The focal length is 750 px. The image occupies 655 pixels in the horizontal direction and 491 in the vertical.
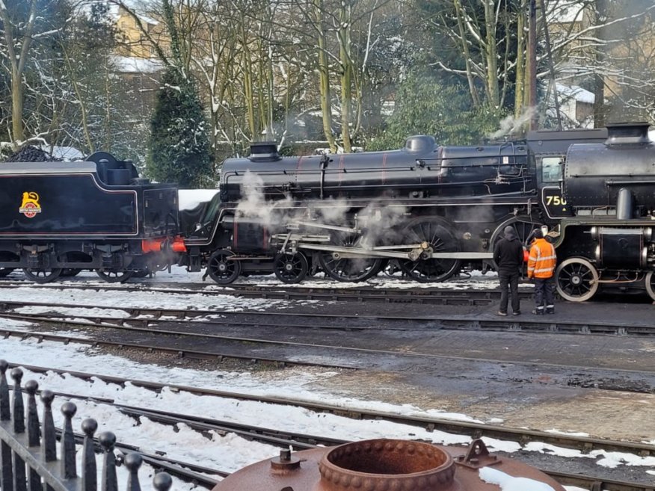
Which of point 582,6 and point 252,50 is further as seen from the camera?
point 252,50

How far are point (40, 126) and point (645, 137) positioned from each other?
93.5 ft

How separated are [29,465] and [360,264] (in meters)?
13.9

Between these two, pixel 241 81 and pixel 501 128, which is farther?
pixel 241 81

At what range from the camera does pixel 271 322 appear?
41.0 ft

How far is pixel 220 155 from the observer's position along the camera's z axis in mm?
36438

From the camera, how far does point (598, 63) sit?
26500 millimetres

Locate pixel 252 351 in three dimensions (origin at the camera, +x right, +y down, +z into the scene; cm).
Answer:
(-103, 145, 1032)

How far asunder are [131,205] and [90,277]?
2962 mm

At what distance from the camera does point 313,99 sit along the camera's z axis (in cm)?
3794

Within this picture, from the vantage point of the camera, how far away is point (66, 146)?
36.2 meters

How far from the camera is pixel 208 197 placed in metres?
22.6

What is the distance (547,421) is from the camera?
6.91 m

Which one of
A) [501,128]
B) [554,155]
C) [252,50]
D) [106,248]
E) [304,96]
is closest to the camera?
[554,155]

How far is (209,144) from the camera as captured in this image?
30344 millimetres

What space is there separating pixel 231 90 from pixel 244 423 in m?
28.4

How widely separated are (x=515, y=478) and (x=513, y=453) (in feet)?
12.6

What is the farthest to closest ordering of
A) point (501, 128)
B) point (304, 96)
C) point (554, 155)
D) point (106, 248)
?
point (304, 96), point (501, 128), point (106, 248), point (554, 155)

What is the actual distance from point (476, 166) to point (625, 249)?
12.6ft

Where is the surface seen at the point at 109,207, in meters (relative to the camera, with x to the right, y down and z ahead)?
(-5.23, -0.92, 18.09)

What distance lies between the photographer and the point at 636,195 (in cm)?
1332

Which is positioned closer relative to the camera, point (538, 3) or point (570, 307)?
point (570, 307)

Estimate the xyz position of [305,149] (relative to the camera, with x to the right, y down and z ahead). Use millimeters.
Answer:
(-1030, -4504, 35188)
